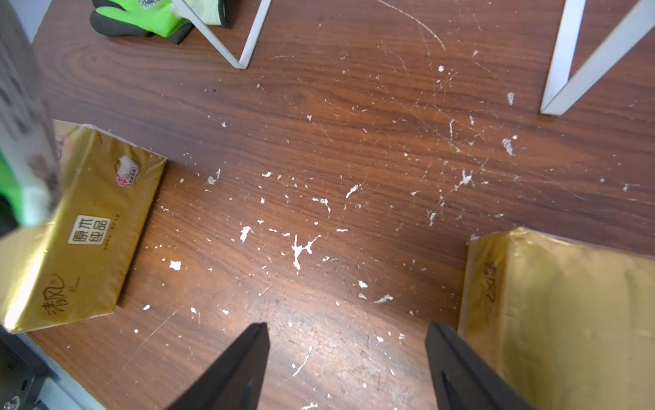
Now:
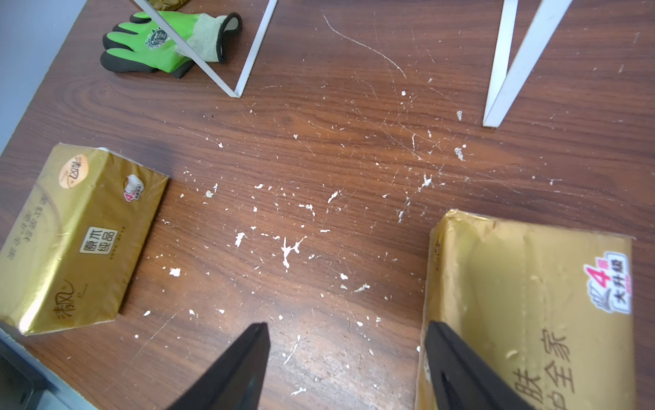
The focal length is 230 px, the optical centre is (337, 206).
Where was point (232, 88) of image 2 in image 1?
[237, 57]
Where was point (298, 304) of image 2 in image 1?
[310, 312]
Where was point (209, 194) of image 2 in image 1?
[211, 180]
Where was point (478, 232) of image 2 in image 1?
[559, 262]
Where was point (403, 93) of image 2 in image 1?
[441, 69]
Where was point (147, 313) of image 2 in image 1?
[147, 307]
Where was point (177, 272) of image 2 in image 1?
[178, 265]
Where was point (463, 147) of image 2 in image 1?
[513, 138]
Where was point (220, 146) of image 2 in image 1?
[223, 125]
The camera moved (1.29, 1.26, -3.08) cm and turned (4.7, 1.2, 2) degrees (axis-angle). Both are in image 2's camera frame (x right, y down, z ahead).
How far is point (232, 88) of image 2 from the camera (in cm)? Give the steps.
Match in image 1: (237, 57)
Lens distortion: small, but non-square pixels can throw off triangulation
Estimated depth ≈ 30.8 cm
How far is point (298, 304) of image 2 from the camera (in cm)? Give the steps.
Match in image 1: (310, 312)
Lens distortion: small, but non-square pixels can throw off triangulation
Estimated depth ≈ 21.5 cm
